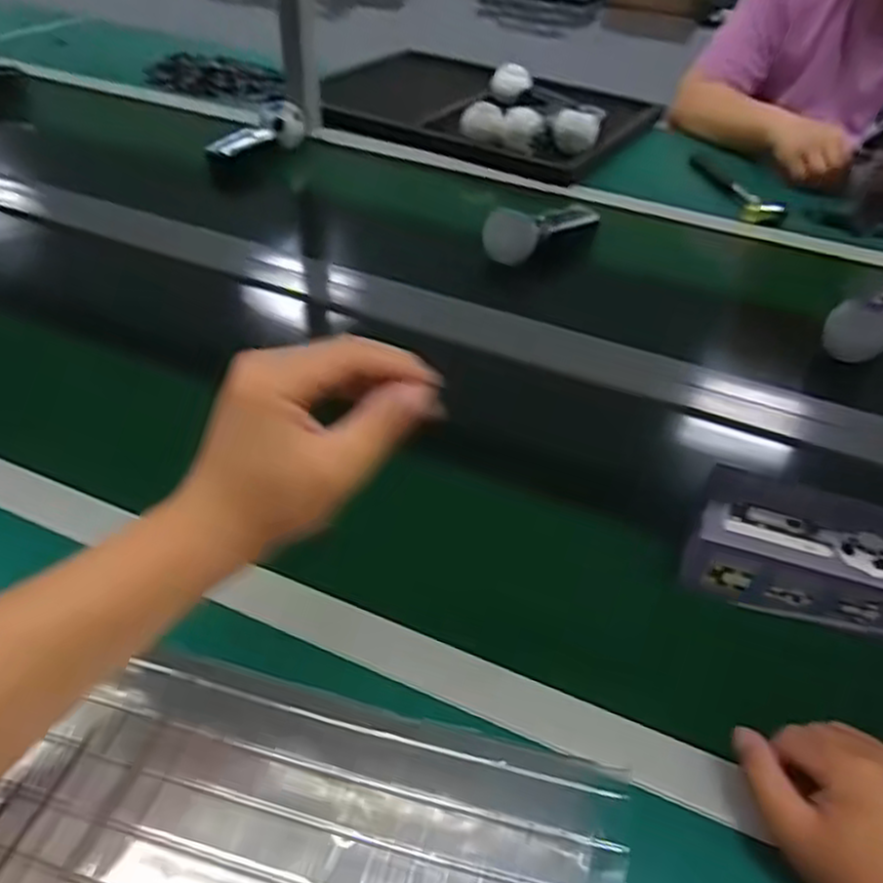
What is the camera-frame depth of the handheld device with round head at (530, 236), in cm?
88.6
